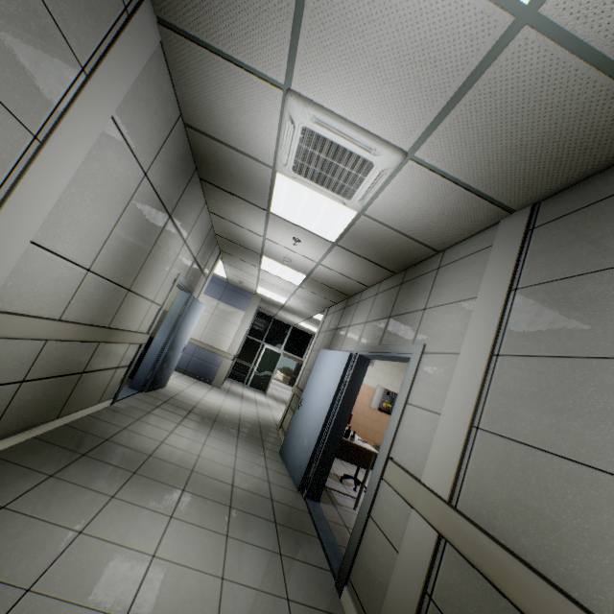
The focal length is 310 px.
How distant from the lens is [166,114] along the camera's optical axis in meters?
2.73

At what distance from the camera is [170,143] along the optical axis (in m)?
3.00

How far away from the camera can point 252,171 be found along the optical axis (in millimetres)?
3357

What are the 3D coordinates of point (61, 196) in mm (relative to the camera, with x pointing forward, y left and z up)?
(2002, 1598, 723)

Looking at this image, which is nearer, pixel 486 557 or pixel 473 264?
pixel 486 557

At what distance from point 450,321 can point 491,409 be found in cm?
95

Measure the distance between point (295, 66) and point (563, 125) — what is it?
162 cm

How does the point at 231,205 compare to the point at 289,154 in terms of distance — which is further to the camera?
the point at 231,205

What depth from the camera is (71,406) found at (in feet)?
11.1

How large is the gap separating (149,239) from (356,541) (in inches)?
142

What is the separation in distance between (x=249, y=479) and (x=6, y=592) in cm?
273

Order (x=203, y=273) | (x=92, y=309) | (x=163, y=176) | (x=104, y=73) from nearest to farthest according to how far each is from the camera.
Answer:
(x=104, y=73), (x=92, y=309), (x=163, y=176), (x=203, y=273)

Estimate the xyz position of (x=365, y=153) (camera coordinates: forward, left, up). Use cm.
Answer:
(238, -45, 119)

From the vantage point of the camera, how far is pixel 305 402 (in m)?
5.40

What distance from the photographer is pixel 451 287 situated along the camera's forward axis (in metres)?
2.90

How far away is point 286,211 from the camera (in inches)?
155

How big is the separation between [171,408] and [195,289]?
2.38 meters

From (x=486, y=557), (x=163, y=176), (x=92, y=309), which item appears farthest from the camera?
(x=163, y=176)

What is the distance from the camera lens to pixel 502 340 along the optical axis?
2037 mm

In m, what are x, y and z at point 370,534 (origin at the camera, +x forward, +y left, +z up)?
(2.46, -0.51, -1.83)

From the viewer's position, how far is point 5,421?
2.44 m

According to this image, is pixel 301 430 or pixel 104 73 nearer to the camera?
pixel 104 73

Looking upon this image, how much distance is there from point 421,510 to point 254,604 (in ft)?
4.17
